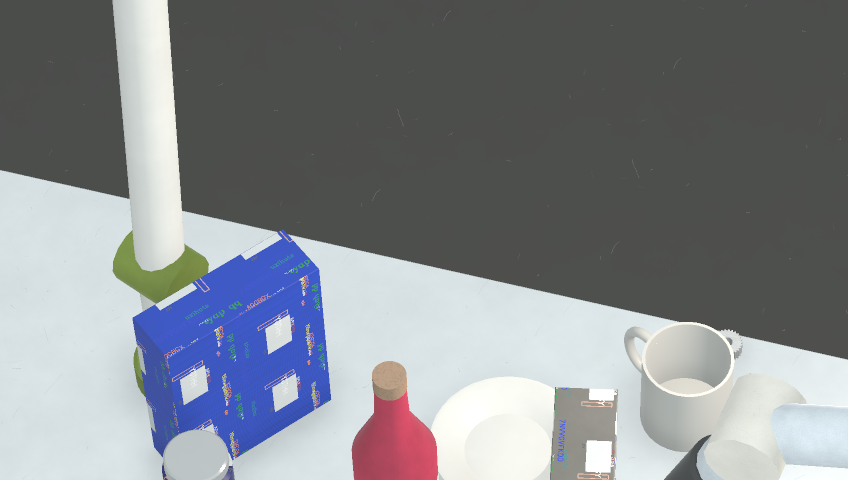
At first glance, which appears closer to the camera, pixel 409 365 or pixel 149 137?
pixel 149 137

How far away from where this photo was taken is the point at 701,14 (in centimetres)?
452.7

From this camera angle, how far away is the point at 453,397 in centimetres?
322.6

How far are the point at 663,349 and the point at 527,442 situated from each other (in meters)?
0.157

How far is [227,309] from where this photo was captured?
3.059 metres

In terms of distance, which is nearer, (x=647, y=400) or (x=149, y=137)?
(x=149, y=137)

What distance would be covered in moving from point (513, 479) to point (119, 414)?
0.389m

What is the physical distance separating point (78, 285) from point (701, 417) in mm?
644

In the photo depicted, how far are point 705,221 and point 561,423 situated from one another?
57.00 inches

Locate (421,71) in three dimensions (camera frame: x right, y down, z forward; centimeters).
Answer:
(-0.3, -22.4, 448.1)

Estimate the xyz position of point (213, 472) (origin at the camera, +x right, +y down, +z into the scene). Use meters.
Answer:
(-0.191, 0.210, 3.046)

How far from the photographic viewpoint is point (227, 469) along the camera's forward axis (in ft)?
10.044

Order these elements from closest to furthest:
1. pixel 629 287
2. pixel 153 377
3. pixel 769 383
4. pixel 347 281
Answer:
1. pixel 769 383
2. pixel 153 377
3. pixel 347 281
4. pixel 629 287

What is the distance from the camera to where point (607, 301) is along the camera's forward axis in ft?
13.911

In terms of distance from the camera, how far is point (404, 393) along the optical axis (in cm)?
290.8

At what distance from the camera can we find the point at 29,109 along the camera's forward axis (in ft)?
14.639

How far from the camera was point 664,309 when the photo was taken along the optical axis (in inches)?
166.53

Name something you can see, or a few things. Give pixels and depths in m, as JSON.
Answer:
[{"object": "box", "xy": [237, 349], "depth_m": 3.090}, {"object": "mug", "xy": [681, 381], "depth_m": 3.248}]
